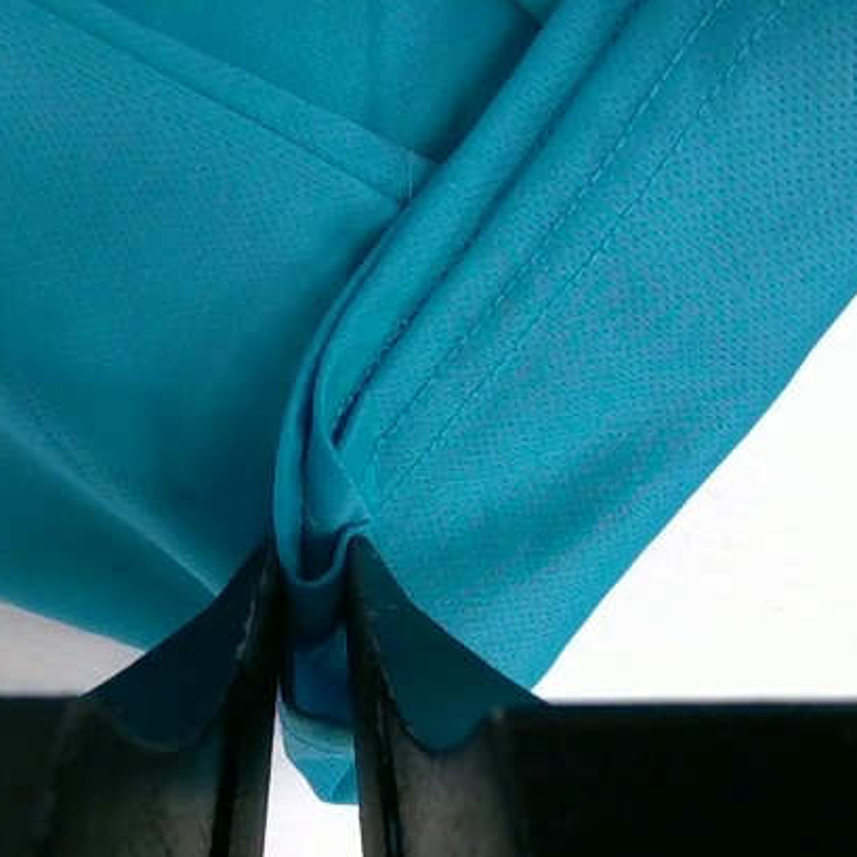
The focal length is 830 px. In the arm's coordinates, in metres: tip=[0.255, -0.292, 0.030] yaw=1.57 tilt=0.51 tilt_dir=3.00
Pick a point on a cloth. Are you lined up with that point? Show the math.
Cloth: pixel (72, 272)
Going straight down, the gripper lands at: (304, 542)
Offset right in the image ≈ -0.038 m
Offset up in the image ≈ 0.048 m
Image right, in the arm's axes = (cos(yaw), sin(yaw)) = (cos(1.57), sin(1.57)) = (0.001, 1.000)
Image up, in the arm's axes = (-sin(yaw), cos(yaw)) = (-1.000, 0.001)
Move = offset right · image right + offset up · image up = -0.038 · (0.001, 1.000) + 0.048 · (-1.000, 0.001) = (-0.048, -0.038) m
Goal = tip + move = (0.255, -0.292) + (-0.048, -0.038) = (0.207, -0.330) m
Length of the move = √((-0.048)² + (-0.038)²) = 0.061 m
Lined up (within 0.02 m)? 0.061 ≥ 0.02, so no
